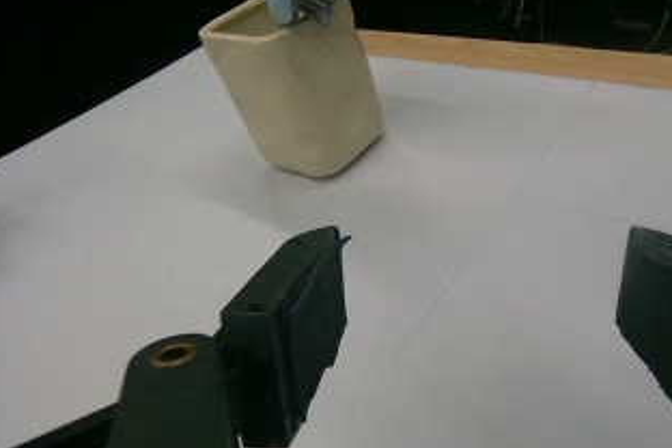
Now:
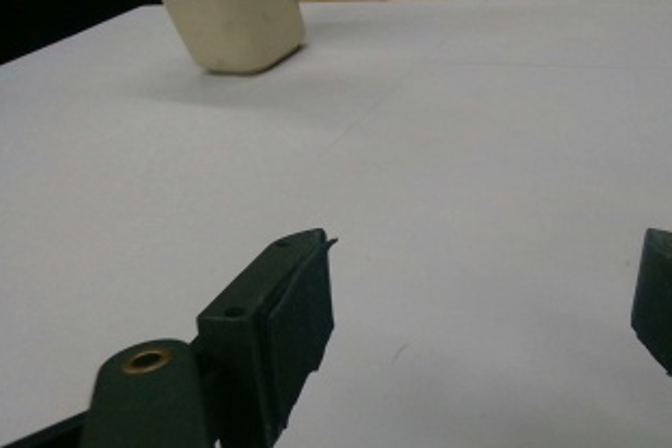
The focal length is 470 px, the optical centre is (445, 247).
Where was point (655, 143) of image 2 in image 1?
out of view
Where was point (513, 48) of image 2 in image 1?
[628, 187]
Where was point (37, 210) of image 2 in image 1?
[96, 374]
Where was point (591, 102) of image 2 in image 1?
out of view
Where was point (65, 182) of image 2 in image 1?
[126, 330]
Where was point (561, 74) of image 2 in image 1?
out of view
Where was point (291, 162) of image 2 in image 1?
[362, 358]
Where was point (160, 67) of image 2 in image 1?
[229, 146]
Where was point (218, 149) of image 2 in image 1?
hidden
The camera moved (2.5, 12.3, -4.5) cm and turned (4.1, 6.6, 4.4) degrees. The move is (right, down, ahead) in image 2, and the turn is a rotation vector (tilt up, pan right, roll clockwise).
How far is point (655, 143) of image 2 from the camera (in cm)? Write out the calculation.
In image 1: out of view, so can't triangulate
Depth ~ 23.1 cm
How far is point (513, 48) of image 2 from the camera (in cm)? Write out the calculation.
In image 1: (628, 187)
Lens distortion: small
Without the rotation = (628, 187) rotated by (-4.1, -6.6, -4.4) degrees = (563, 211)
Parallax in y = 211 - 48 = 163 px
Pixels from centre = 211 - 247 = -36 px
Depth = (focal length * move down - pixels from centre * move ahead) / parallax = (470 * 12.3 - (-36) * (-4.5)) / 163 = (5781 - 162) / 163 = 5619 / 163 = 34.5 cm
